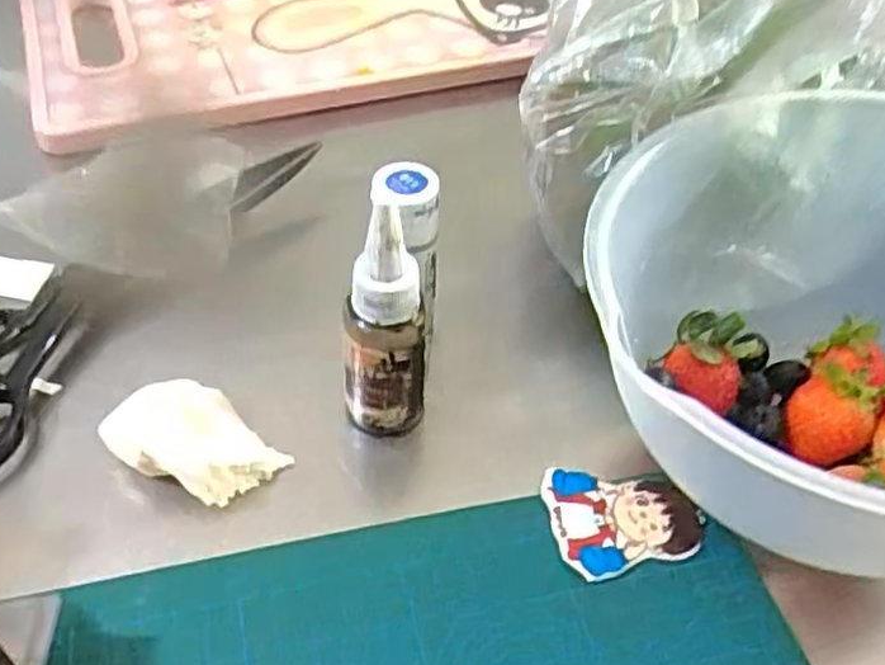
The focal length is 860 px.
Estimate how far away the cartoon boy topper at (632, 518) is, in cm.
28.4
